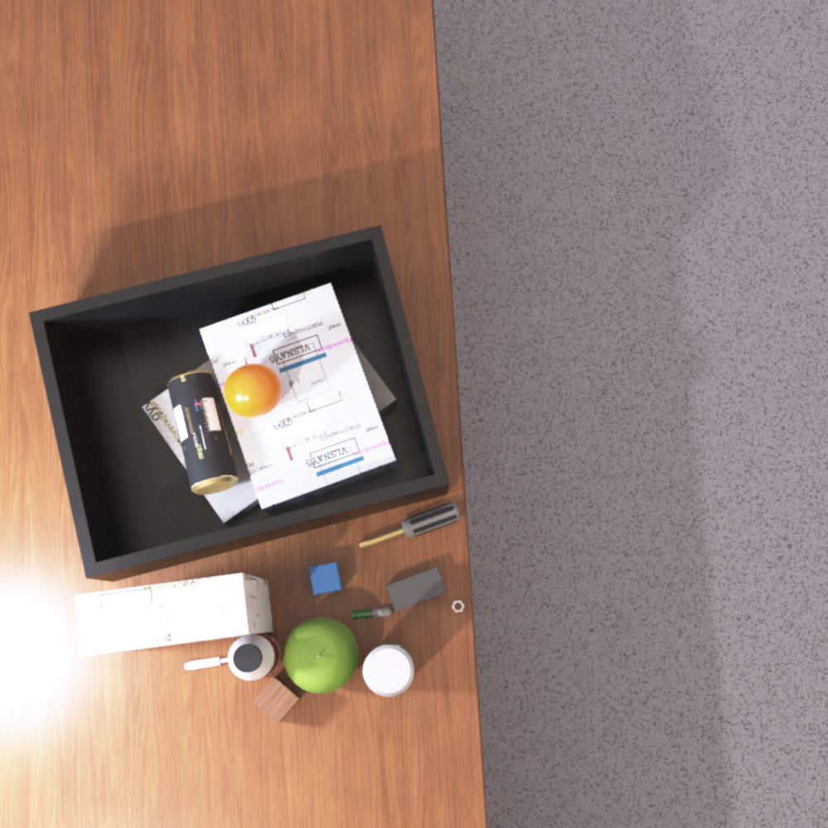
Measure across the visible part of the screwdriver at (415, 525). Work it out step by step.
Physical size ≈ 12.1 cm
Edge pixels: (359, 546), (458, 510)
Size in pixels = sqrt((458 - 359)^2 + (546 - 510)^2) = 105 px
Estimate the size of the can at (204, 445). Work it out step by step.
Physical size ≈ 14.0 cm
Edge pixels: (187, 371), (216, 491)
Size in pixels = sqrt((216 - 187)^2 + (491 - 371)^2) = 123 px
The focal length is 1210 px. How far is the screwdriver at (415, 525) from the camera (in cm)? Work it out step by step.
Depth = focal length * physical size / size in pixels = 1210 * 12.1 / 105 = 139.4 cm
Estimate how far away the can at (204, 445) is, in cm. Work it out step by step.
Depth = focal length * physical size / size in pixels = 1210 * 14.0 / 123 = 137.7 cm
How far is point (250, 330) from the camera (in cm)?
139.2
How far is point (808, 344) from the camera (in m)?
2.087
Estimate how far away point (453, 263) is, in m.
2.107
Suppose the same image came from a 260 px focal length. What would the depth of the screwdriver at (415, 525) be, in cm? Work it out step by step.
Depth = focal length * physical size / size in pixels = 260 * 12.1 / 105 = 30.0 cm
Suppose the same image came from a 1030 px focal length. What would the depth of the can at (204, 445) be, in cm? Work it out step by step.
Depth = focal length * physical size / size in pixels = 1030 * 14.0 / 123 = 117.2 cm
